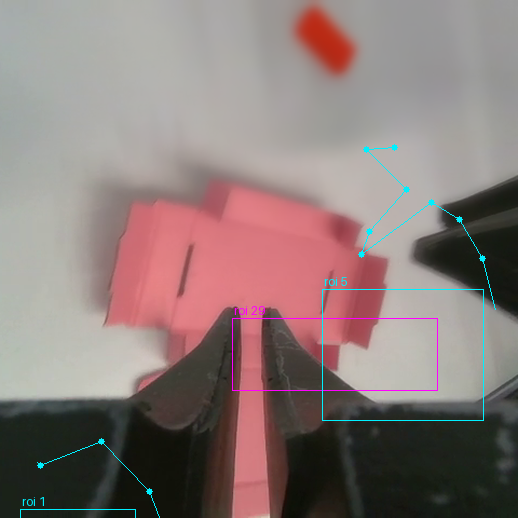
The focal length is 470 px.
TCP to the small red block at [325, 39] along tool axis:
28 centimetres
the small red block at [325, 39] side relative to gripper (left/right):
right
